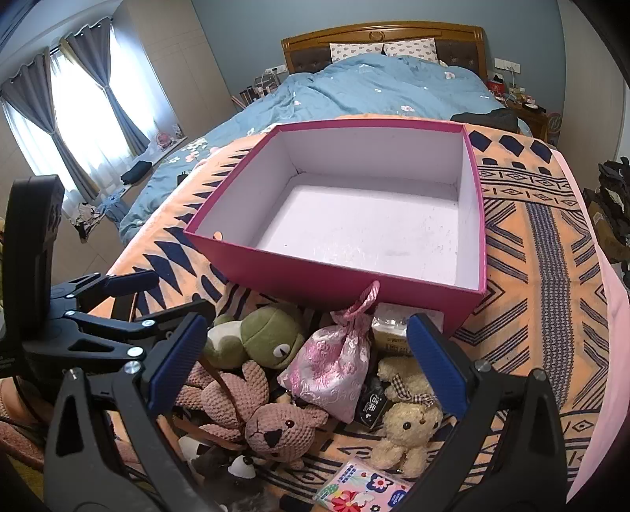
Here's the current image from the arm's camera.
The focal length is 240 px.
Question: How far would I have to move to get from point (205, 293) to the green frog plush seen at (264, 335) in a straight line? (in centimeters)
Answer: approx 16.5 cm

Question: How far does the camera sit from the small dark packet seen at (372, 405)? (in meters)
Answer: The camera is 0.174 m from the small dark packet seen at (372, 405).

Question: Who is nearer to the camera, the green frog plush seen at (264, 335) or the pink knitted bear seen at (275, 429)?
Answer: Should be the pink knitted bear.

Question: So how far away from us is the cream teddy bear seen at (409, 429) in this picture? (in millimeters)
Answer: 139 mm.

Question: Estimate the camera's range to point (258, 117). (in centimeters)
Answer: Its depth is about 110.2 cm.

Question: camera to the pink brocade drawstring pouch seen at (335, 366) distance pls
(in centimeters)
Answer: I'd say 18.0 cm.

